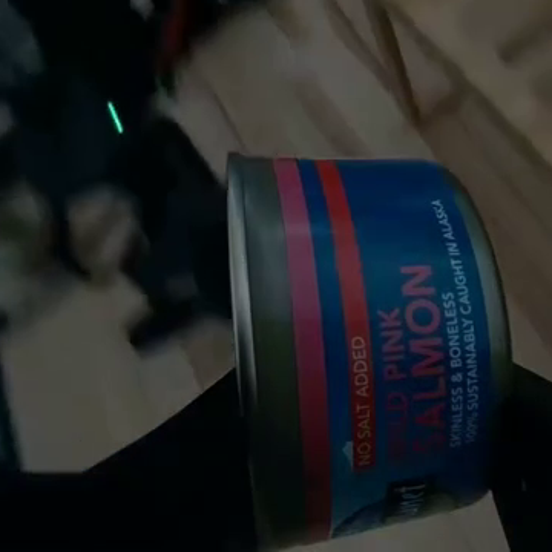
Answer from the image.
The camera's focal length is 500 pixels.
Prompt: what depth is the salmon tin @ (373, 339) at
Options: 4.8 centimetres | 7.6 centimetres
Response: 7.6 centimetres

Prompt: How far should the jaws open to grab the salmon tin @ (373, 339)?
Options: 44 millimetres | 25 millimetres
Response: 44 millimetres

